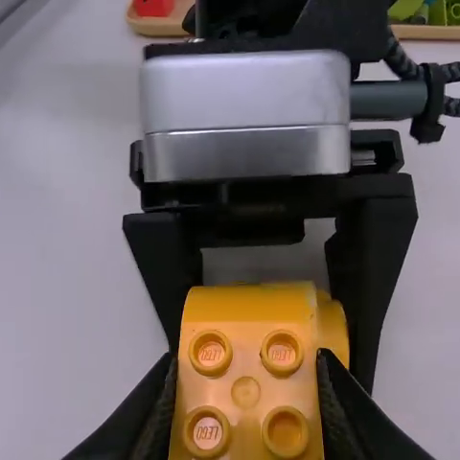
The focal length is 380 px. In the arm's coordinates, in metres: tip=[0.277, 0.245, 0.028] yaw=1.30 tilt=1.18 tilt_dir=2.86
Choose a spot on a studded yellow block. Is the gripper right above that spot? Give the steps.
Studded yellow block: pixel (247, 391)
Where the gripper would land: (249, 372)
Offset right in the image ≈ -0.001 m
Offset up in the image ≈ -0.008 m
Image right, in the arm's axes = (cos(yaw), sin(yaw)) = (cos(1.30), sin(1.30)) = (0.267, 0.964)
Image up, in the arm's axes = (-sin(yaw), cos(yaw)) = (-0.964, 0.267)
Move = offset right · image right + offset up · image up = -0.001 · (0.267, 0.964) + (-0.008) · (-0.964, 0.267) = (0.007, -0.003) m
Goal = tip + move = (0.277, 0.245) + (0.007, -0.003) = (0.284, 0.242) m
Distance to move = √(0.007² + (-0.003)²) = 0.008 m
Lined up (within 0.02 m)? 0.008 < 0.02, so yes
